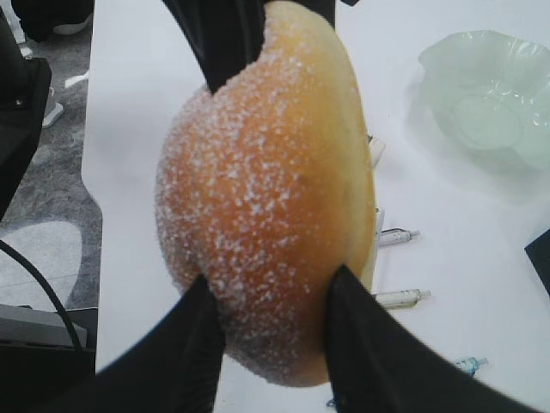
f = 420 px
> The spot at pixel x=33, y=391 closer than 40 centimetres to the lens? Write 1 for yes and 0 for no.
0
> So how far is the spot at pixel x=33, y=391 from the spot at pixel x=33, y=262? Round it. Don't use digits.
seventy centimetres
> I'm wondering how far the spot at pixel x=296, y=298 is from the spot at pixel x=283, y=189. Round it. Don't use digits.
three centimetres
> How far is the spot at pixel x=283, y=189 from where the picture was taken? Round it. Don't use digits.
ten centimetres
